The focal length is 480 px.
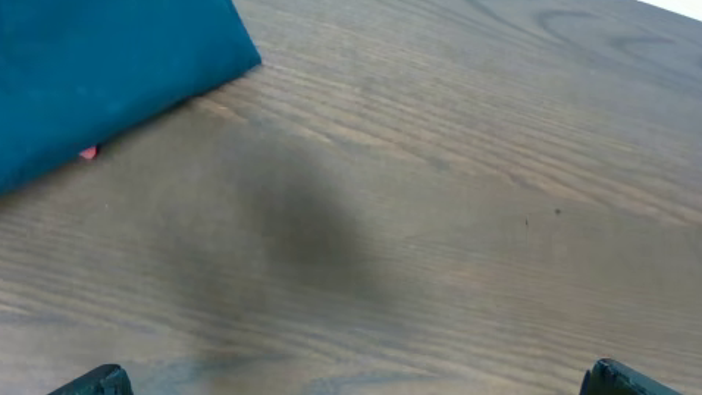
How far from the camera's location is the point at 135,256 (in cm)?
32.8

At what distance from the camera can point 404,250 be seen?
37.9 centimetres

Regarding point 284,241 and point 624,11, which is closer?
point 284,241

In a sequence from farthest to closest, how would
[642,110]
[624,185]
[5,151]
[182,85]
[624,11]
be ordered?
[624,11] > [642,110] > [624,185] > [182,85] > [5,151]

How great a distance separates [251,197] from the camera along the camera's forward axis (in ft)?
1.21

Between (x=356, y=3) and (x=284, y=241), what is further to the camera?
(x=356, y=3)

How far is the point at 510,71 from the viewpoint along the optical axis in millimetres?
509

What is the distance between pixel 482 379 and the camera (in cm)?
34.4

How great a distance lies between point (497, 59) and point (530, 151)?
116mm

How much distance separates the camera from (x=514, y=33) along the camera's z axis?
0.54 metres

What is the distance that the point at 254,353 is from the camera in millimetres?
316

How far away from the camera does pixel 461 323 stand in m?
0.36

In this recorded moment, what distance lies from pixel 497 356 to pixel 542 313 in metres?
0.06

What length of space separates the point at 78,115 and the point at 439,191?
276 mm

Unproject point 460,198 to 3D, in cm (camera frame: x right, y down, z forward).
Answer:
(9.6, 0.2, 41.6)

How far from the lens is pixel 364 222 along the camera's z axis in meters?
0.38

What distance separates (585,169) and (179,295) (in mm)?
389

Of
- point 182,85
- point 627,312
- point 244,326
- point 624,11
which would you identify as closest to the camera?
point 244,326

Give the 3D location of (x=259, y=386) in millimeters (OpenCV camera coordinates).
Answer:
(-60, 124, 307)

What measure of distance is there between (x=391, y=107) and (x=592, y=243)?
0.22m

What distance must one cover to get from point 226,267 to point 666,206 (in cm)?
43.0

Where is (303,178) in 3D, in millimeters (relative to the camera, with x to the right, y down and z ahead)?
(-38, -15, 388)
